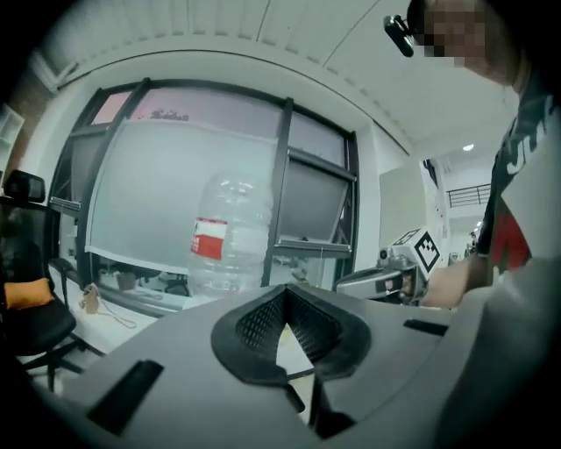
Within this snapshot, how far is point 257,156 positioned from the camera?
1.053 meters

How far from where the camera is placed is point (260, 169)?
3.466 feet

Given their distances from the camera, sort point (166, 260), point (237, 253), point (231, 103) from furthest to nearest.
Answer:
point (231, 103) → point (166, 260) → point (237, 253)

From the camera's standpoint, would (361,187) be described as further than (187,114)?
Yes

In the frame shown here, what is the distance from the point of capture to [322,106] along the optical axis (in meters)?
1.126

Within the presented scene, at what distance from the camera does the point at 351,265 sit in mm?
1250

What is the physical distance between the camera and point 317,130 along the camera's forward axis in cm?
132.3

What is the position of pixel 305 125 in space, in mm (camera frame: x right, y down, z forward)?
(256, -1064, 1266)

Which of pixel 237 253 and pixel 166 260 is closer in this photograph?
pixel 237 253

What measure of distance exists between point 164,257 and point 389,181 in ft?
6.450

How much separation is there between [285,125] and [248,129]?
1.104 feet

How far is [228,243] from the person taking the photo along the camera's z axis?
32.3cm

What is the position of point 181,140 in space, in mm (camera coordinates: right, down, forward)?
(-832, -672, 836)

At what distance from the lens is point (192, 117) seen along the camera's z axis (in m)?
0.863

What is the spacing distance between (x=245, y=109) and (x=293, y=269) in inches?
64.21

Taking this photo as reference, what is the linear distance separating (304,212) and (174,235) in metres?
1.122

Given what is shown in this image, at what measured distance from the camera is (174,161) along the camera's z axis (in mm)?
821
